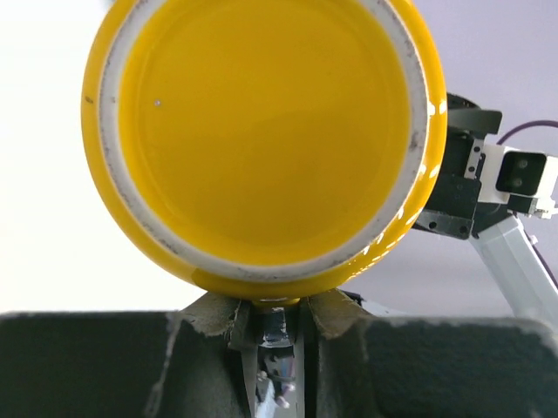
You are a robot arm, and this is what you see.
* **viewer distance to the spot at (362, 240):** 7.7 centimeters
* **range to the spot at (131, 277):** 25.5 centimeters
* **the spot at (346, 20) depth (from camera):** 7.7 centimeters
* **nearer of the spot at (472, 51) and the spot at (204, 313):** The spot at (204, 313)
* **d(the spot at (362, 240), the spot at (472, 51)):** 72.6 centimeters
